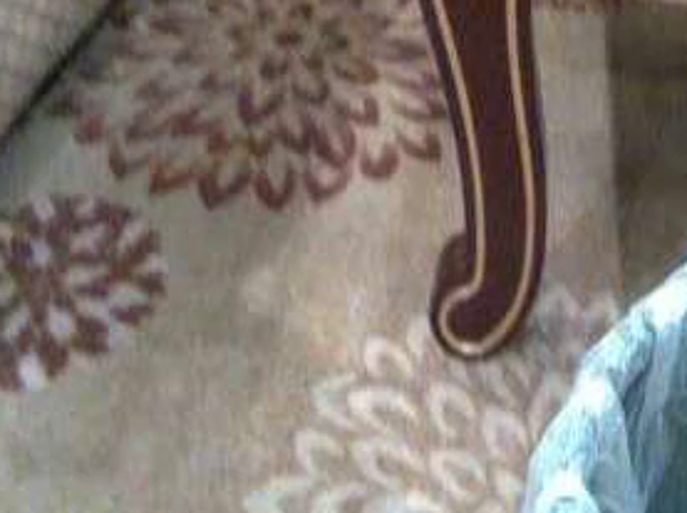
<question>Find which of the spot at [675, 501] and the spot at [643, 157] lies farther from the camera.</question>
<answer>The spot at [643, 157].</answer>
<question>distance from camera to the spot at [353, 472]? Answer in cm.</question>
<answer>Around 65.3 centimeters.</answer>
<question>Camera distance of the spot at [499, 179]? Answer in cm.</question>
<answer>Around 63.6 centimeters.</answer>
